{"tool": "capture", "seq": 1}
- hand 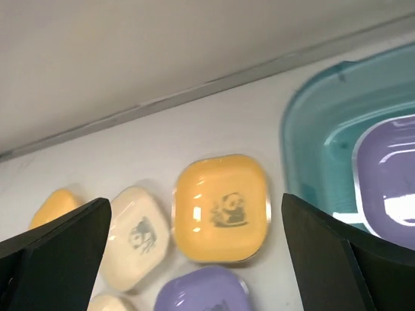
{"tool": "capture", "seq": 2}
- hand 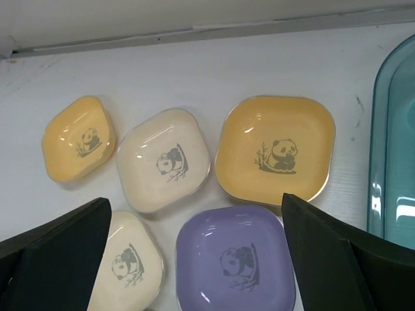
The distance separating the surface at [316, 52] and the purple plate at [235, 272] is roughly 0.324 m.
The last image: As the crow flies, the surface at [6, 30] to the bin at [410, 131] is 0.820 m.
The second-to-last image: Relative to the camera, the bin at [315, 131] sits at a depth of 0.387 m.
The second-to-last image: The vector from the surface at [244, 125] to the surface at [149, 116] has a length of 0.199 m.
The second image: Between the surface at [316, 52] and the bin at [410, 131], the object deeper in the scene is the surface at [316, 52].
